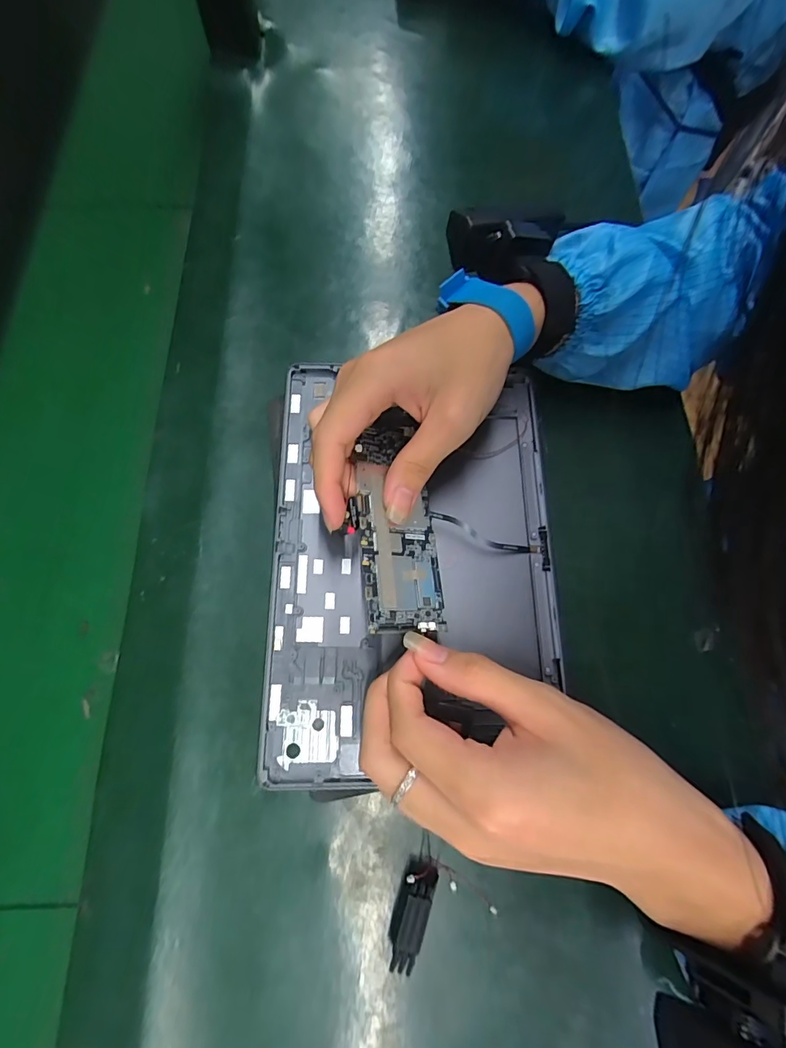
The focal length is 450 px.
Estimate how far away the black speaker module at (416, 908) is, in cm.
23.0
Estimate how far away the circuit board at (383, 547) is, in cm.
25.5
